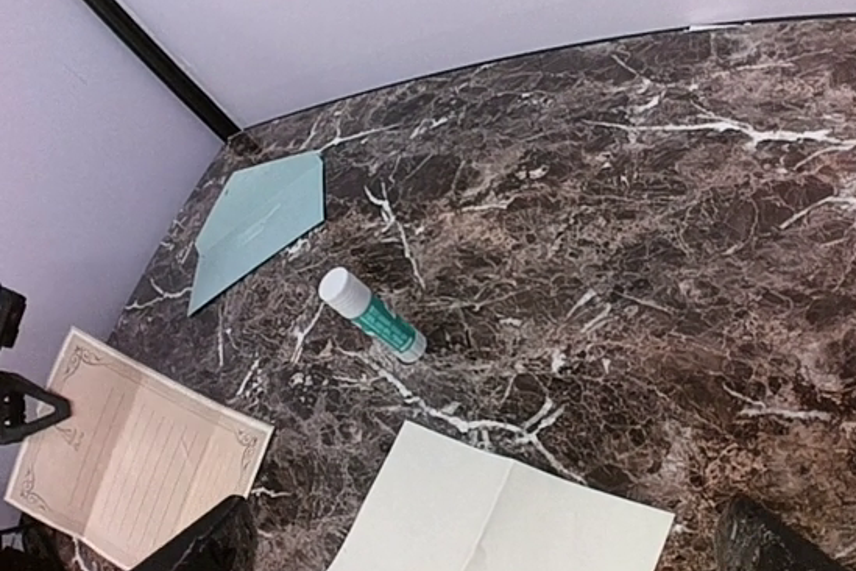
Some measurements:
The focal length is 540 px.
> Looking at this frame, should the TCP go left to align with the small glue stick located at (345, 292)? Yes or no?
yes
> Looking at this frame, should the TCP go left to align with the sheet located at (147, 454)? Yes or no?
yes
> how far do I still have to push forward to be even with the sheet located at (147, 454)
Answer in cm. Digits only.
21.6
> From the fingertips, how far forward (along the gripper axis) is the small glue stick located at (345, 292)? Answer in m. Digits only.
0.208
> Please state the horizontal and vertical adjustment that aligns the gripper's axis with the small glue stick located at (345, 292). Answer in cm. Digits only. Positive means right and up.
[-8.3, -6.2]
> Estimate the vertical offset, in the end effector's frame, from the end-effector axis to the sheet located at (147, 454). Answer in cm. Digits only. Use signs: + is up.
-23.7
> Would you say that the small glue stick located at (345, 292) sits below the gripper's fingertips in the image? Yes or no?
no
